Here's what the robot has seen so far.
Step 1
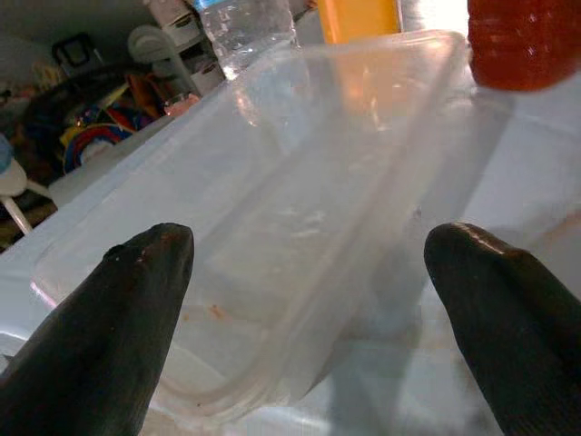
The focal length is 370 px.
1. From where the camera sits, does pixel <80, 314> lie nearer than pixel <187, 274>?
yes
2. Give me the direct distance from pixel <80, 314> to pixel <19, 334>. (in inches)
~6.3 in
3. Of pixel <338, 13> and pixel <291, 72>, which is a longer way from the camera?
pixel <291, 72>
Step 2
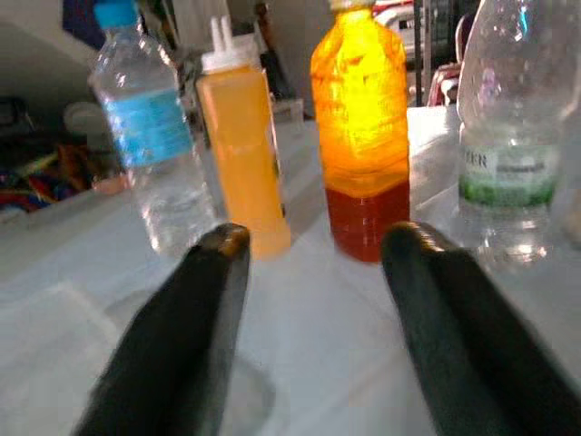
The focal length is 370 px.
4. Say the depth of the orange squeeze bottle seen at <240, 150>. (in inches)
~10.9 in
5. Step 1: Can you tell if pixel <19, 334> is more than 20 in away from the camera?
no
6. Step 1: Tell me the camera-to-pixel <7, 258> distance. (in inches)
~9.6 in
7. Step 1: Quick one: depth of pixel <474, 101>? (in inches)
~8.6 in
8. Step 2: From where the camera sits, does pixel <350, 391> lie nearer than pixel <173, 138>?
yes
